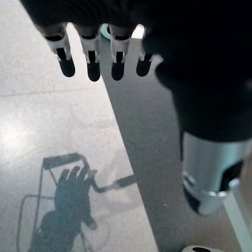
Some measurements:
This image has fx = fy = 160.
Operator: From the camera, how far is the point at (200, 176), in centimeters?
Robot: 8
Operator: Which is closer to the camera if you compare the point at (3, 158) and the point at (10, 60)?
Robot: point at (3, 158)
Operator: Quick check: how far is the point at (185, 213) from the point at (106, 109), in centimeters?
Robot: 40
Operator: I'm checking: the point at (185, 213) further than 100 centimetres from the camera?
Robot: no
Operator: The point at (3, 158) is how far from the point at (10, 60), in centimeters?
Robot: 26
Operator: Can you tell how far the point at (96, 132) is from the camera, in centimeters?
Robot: 47
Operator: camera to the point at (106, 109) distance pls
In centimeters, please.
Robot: 51
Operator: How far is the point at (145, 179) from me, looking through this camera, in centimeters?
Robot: 48
